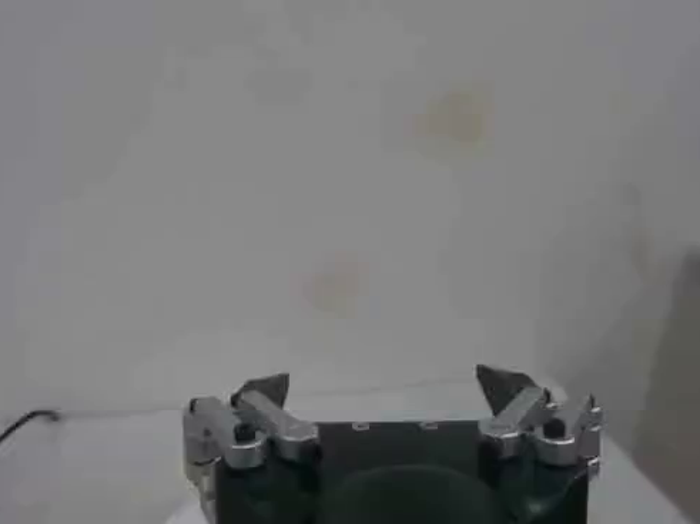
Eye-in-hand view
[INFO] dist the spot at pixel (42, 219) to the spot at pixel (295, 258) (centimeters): 29.2
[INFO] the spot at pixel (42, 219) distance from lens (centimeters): 53.6
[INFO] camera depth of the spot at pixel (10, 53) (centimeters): 49.6
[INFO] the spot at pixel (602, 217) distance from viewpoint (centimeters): 55.7
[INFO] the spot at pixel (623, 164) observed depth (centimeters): 54.4
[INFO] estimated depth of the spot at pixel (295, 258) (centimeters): 55.4
